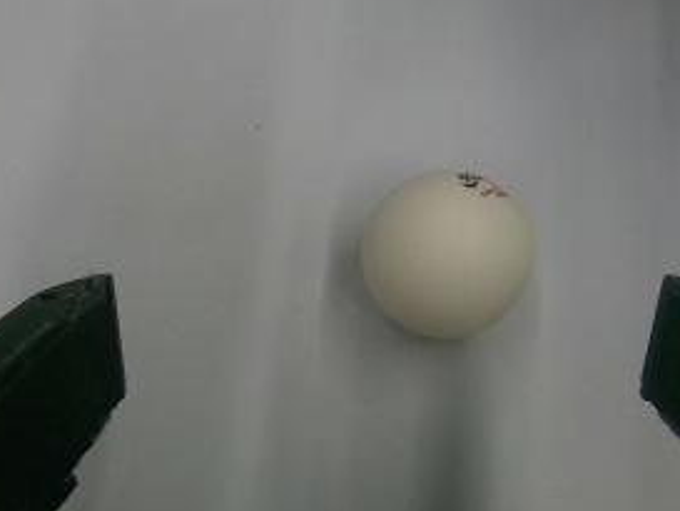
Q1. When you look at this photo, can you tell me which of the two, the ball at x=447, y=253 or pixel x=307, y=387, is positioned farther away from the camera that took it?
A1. pixel x=307, y=387

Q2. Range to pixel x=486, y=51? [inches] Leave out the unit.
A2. 6.7

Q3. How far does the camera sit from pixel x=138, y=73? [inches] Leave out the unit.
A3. 6.9

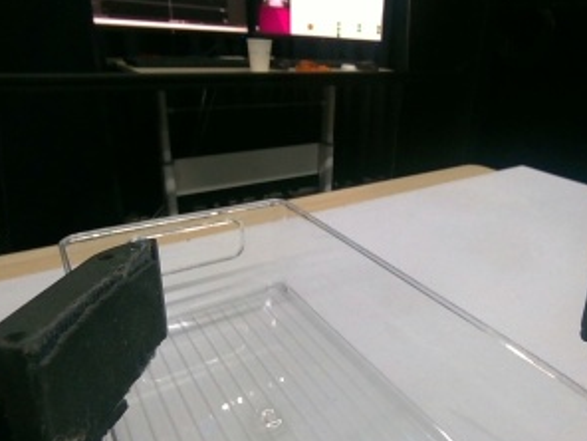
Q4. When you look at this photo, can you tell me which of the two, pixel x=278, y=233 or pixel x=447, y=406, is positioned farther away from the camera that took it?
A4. pixel x=278, y=233

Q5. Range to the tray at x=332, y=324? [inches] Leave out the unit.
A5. 12.6

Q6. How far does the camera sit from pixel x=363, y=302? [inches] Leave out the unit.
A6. 13.7

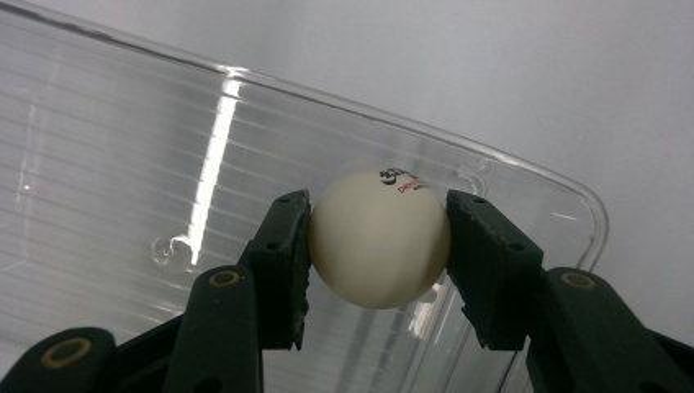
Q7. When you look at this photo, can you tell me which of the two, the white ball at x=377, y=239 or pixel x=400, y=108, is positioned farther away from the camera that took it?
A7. pixel x=400, y=108

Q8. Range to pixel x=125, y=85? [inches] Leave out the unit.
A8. 6.2

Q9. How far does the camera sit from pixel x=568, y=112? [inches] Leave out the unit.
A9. 6.0

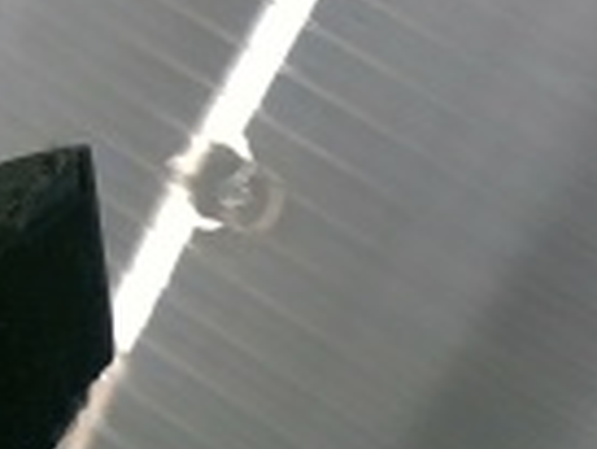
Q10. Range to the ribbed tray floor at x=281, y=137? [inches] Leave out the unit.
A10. 7.7

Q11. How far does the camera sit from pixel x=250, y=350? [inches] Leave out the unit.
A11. 8.0

